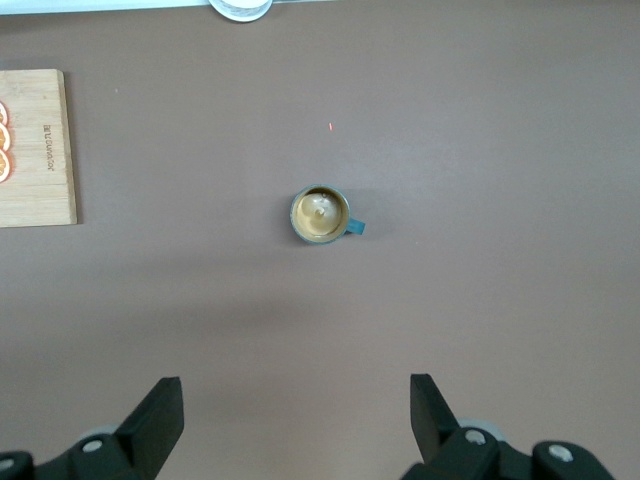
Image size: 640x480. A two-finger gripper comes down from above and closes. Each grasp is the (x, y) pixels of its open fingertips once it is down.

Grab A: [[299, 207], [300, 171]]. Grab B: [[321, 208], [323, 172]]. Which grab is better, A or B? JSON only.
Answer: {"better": "B", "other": "finger_hits_object"}

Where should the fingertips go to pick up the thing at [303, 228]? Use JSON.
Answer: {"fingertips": [[331, 217], [355, 215]]}

